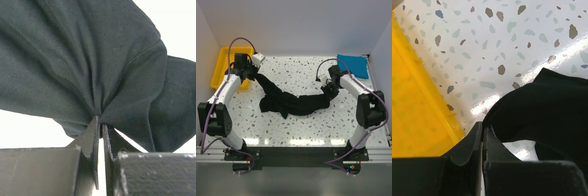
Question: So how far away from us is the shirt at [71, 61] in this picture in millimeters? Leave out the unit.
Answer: 155

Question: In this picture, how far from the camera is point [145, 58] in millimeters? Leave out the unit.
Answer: 143

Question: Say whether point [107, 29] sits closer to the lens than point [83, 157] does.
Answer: No.

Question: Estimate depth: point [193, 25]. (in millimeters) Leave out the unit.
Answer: 139

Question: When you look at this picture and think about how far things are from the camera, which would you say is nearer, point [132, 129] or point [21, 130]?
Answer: point [132, 129]

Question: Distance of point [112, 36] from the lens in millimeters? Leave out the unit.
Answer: 142

